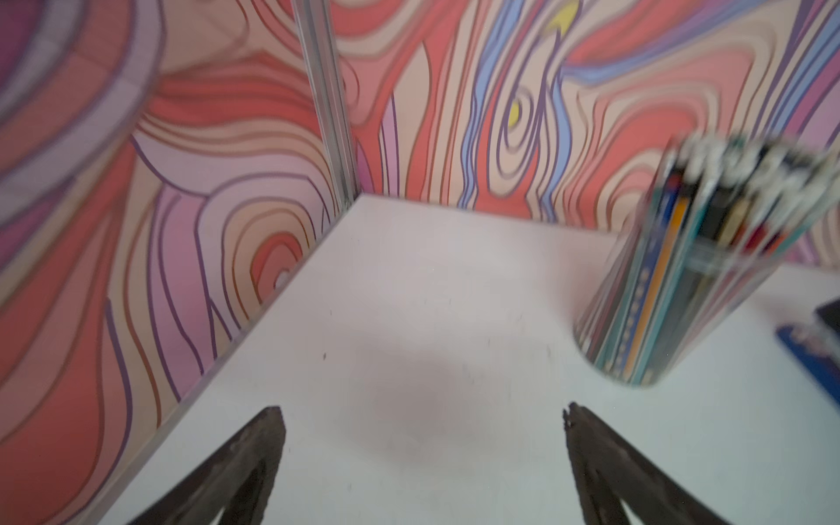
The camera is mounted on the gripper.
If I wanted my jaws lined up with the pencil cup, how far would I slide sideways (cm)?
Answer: Around 17.0 centimeters to the right.
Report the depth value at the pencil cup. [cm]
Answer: It's 20.2 centimeters away.
